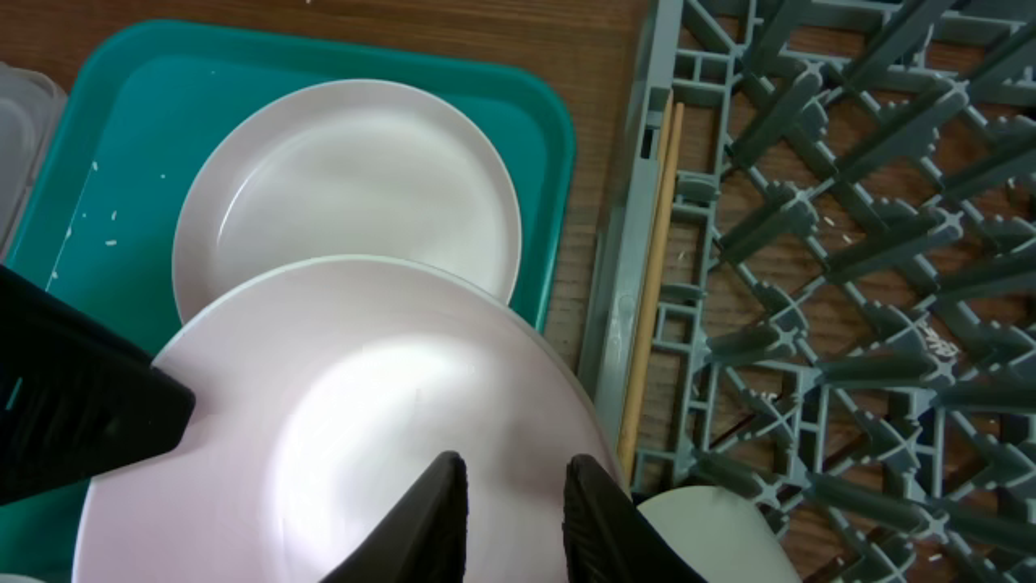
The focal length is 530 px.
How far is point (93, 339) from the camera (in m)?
0.11
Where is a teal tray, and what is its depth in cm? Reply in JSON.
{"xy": [174, 81], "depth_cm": 32.4}
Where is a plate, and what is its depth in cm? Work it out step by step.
Pixel: (358, 170)
Edge pixels: (183, 205), (511, 186)
Apparent size = √((511 − 183)² + (205 − 186)²) = 329 px
Physical size ≈ 17.8 cm
Distance from the camera = focal length × physical size / apparent size = 530 × 17.8 / 329 = 28.7 cm
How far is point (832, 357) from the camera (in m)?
0.26
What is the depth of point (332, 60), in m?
0.31
